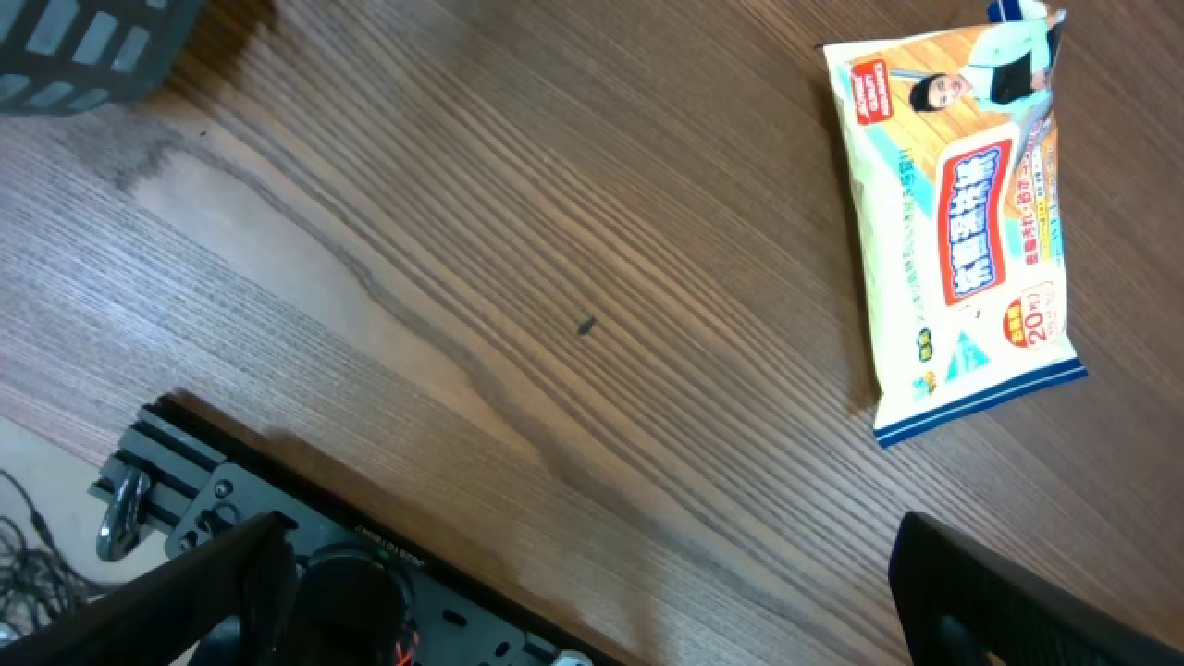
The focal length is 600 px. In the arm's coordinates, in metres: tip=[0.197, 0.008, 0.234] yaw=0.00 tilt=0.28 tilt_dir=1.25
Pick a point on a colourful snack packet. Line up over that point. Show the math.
Colourful snack packet: pixel (944, 93)
Where the gripper would land: (552, 310)
Gap right in the image ≈ 0.187 m
Gap up in the image ≈ 0.113 m
Image right, in the arm's axes = (cos(yaw), sin(yaw)) = (cos(0.00), sin(0.00)) = (1.000, 0.000)
Image up, in the arm's axes = (-sin(yaw), cos(yaw)) = (0.000, 1.000)
Move = gap right × image right + gap up × image up = 0.187 × (1.000, 0.000) + 0.113 × (0.000, 1.000) = (0.187, 0.113) m
New position = tip + move = (0.197, 0.008) + (0.187, 0.113) = (0.384, 0.121) m
Length of the move = √(0.187² + 0.113²) = 0.218 m
Lined up to begin with (within 0.02 m)? 0.218 ≥ 0.02, so no
